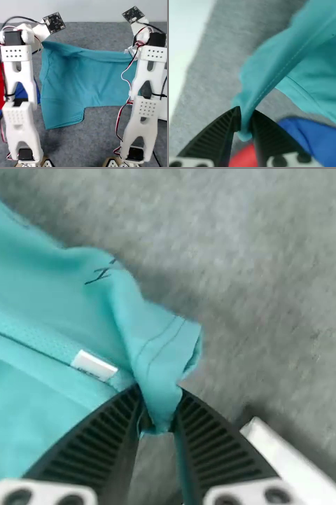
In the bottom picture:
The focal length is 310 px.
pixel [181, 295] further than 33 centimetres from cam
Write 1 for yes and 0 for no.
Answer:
0
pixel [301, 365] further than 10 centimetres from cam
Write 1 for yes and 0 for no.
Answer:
1
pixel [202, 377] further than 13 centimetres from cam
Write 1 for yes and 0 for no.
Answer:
1
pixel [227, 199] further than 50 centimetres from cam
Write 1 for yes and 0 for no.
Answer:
0
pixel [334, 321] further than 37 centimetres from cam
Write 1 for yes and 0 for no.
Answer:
0
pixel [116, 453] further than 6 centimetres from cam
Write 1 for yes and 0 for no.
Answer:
1
